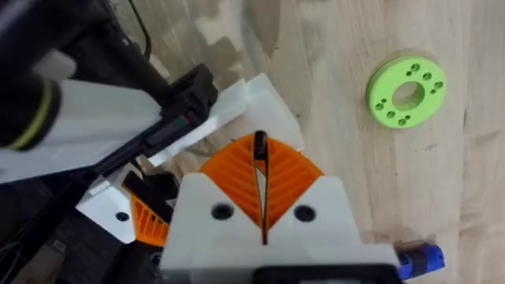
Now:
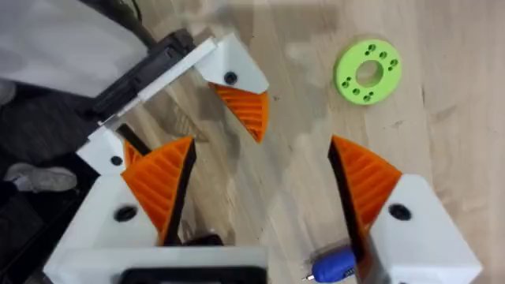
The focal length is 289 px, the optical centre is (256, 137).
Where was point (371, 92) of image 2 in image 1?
[407, 116]
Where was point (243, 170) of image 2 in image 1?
hidden
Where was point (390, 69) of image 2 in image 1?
[432, 91]
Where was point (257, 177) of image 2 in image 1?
hidden
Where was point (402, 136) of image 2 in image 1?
[433, 160]
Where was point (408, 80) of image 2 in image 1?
[450, 102]
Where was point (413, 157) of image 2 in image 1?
[442, 180]
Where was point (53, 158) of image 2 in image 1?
hidden
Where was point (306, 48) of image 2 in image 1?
[337, 63]
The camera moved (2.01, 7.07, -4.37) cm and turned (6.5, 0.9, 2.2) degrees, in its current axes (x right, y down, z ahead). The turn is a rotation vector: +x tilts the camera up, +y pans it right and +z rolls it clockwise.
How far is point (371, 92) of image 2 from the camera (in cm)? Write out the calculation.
Same point in image 1: (407, 116)
Lens distortion: small
With the camera's turn undone = (407, 116) rotated by (-6.5, -0.9, -2.2) degrees = (401, 143)
Disparity in y = 143 − 92 = 51 px
Pixels from centre = 143 − 137 = 6 px
Depth = (focal length × move down − pixels from centre × move ahead) / disparity = (289 × 7.07 − 6 × (-4.37)) / 51 = (2043.23 − (-26.22)) / 51 = 2069.45 / 51 = 40.6 cm
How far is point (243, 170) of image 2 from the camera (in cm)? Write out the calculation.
Same point in image 1: hidden, so can't triangulate
Depth by eye ≈ 47.6 cm
